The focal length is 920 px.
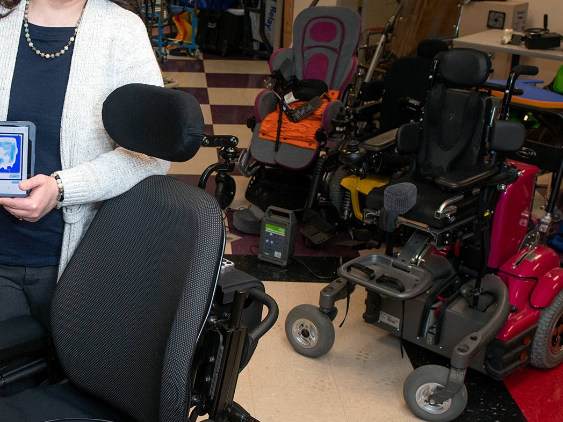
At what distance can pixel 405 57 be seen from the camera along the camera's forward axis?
4333 mm

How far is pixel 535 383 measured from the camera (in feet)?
10.6

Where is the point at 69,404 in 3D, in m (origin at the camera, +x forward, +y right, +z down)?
(1.75, -0.41, 0.38)

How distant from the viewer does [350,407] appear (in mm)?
2953

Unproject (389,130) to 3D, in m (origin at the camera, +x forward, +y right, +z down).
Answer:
(4.27, 0.47, -0.36)

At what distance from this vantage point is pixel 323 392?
3018mm

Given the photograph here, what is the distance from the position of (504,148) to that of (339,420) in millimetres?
1035

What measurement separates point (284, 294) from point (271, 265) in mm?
286

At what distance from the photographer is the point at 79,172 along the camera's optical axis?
168cm

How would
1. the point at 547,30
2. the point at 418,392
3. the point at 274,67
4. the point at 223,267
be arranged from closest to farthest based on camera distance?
the point at 223,267 < the point at 418,392 < the point at 274,67 < the point at 547,30

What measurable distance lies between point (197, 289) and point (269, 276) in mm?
2308

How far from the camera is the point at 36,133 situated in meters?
1.73

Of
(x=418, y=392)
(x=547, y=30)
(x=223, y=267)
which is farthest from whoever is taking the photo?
(x=547, y=30)

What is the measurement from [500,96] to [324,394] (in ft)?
6.18

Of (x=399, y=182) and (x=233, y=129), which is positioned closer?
(x=399, y=182)

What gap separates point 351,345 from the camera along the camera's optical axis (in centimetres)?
336

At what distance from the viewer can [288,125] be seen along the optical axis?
3.99 meters

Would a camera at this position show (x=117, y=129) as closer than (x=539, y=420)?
Yes

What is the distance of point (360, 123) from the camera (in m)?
4.70

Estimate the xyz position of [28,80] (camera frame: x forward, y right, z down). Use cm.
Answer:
(172, -48, -25)

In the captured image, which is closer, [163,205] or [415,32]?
[163,205]

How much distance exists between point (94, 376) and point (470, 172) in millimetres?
1705

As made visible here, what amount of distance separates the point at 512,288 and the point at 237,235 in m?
1.50
